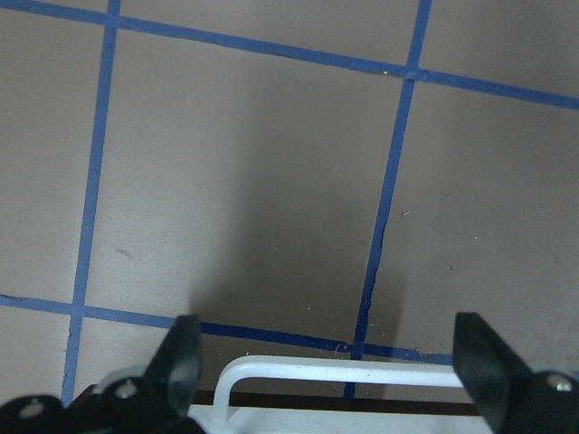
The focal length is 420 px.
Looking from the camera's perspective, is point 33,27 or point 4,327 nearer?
point 33,27

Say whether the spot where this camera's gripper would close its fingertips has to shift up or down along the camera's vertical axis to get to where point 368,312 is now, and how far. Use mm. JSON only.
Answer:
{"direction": "down", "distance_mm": 45}

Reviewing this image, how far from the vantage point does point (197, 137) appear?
1.130 feet

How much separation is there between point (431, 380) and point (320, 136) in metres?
0.205

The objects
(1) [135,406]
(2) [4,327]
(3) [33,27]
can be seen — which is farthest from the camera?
(2) [4,327]

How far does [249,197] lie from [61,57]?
0.184m

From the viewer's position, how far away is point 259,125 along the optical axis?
1.133 ft

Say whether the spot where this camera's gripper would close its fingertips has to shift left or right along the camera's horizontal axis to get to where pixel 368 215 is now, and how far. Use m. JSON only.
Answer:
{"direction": "right", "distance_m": 0.049}

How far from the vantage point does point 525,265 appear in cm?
36.7

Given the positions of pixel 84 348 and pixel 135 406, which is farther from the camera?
pixel 84 348

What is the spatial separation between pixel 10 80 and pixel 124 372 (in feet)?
0.835

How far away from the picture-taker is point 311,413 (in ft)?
0.731

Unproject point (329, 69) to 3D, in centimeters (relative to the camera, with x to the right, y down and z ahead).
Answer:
(2.7, -11.9, 34.4)

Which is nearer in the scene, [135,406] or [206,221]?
[135,406]

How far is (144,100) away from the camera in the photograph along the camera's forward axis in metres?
0.340

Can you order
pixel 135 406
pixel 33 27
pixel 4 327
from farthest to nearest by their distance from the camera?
pixel 4 327, pixel 33 27, pixel 135 406

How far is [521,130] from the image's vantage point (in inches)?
14.00

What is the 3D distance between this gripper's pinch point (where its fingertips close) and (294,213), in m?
0.199

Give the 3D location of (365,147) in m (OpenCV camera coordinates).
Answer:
(0.057, -0.056, 0.351)

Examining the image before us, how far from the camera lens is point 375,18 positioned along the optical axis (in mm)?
341

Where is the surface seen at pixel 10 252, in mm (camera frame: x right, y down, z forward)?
(-236, 31, 347)

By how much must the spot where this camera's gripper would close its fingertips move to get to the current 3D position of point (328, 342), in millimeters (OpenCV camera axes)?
(16, 71, 206)

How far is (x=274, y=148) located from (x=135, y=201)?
122mm

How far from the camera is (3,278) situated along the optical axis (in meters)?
0.348

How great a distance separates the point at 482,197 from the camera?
359mm

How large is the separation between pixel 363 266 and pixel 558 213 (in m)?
0.175

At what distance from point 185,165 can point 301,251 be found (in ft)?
0.393
